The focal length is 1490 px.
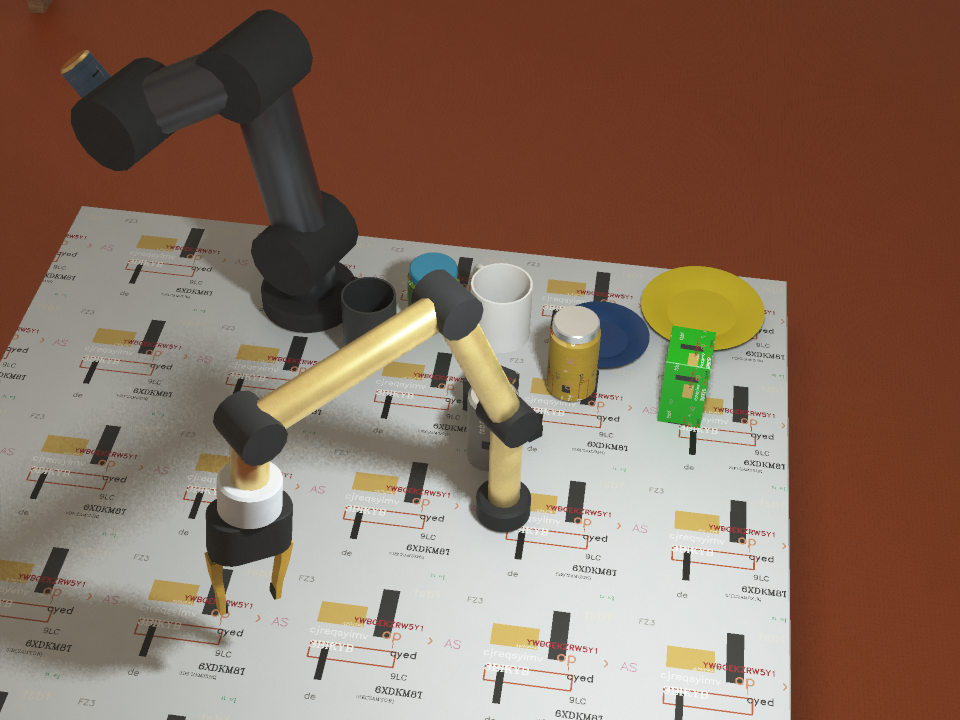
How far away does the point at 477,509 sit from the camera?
1931 mm

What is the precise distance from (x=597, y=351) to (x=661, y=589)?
355 millimetres

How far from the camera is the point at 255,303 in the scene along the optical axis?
2229mm

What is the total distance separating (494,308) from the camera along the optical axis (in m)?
2.104

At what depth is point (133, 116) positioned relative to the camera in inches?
75.78

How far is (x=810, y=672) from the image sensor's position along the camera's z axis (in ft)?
8.956

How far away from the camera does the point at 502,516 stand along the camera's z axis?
6.254 ft

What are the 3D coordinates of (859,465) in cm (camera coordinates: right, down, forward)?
(78.9, 21.9, 309.1)

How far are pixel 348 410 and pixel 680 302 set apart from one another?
53.8cm

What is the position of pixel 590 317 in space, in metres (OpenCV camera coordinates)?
(0.151, -0.058, 2.034)

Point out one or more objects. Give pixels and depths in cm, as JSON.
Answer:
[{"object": "plate", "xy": [703, 304], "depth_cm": 224.2}, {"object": "box", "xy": [686, 376], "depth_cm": 200.3}]

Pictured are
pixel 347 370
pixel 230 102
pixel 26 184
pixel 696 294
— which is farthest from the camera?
pixel 26 184

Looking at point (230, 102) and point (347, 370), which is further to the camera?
point (230, 102)

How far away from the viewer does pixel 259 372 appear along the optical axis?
2127mm

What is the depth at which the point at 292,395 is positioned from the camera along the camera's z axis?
1543 mm

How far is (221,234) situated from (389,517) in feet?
2.084

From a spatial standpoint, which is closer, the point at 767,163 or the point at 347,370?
the point at 347,370

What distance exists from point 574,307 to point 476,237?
1.559 metres
